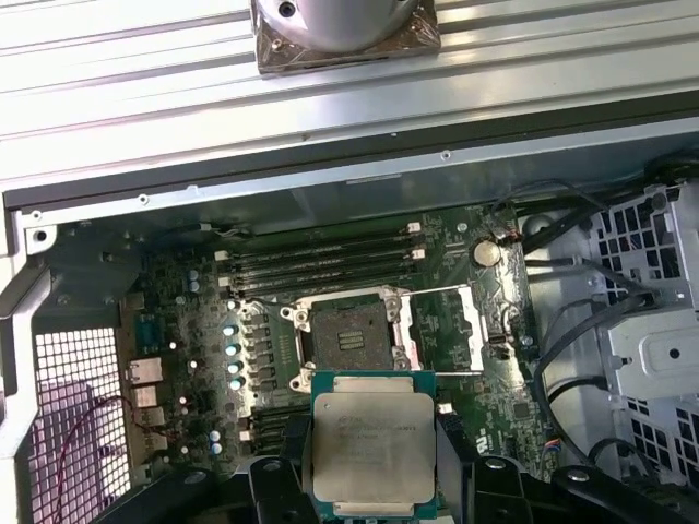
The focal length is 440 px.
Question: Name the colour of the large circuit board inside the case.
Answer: The large circuit board is green.

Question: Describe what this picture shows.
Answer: A black gripper holds a processor above an open metal computer case, with an empty socket on the motherboard below.

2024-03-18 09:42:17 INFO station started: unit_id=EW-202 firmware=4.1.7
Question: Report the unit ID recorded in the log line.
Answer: The unit ID is EW-202.

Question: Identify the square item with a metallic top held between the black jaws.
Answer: A computer processor

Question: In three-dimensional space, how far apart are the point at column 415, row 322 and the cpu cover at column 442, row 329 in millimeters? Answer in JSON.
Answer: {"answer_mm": 22}

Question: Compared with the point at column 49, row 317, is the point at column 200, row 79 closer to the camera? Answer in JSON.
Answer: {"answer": false}

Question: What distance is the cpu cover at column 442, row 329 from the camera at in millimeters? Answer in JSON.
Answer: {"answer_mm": 335}

